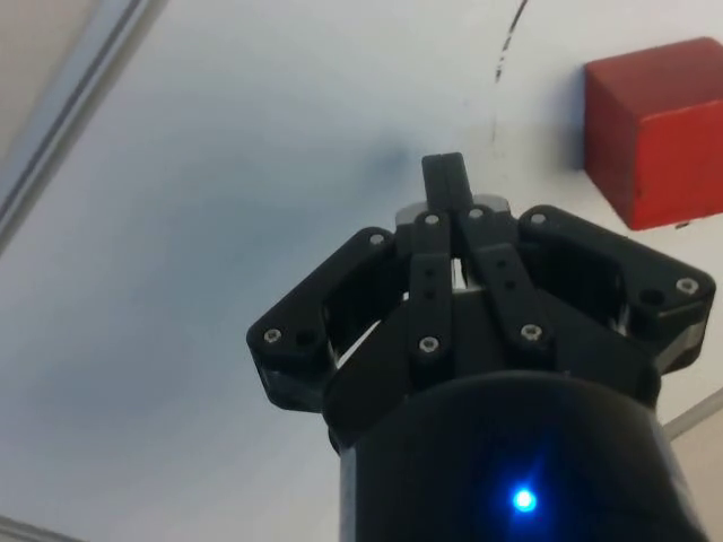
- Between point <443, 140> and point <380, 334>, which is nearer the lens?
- point <380, 334>
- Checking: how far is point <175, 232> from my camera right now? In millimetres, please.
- about 288 millimeters
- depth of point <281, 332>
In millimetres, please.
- about 158 millimeters
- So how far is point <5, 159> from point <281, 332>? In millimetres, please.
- about 164 millimeters
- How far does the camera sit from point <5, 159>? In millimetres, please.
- about 259 millimeters
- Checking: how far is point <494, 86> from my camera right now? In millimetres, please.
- about 264 millimeters
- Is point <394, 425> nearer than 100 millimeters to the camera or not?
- nope
